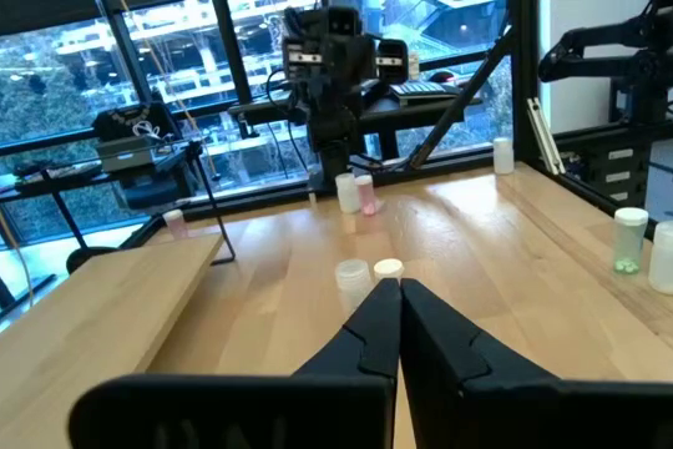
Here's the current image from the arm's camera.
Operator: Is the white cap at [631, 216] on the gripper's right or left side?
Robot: right
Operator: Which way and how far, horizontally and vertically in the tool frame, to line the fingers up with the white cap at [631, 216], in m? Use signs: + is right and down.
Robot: 0.243, 0.063
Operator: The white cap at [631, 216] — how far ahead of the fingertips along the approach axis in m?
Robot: 0.264
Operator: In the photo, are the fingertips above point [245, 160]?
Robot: no
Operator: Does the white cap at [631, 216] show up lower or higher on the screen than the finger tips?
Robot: higher
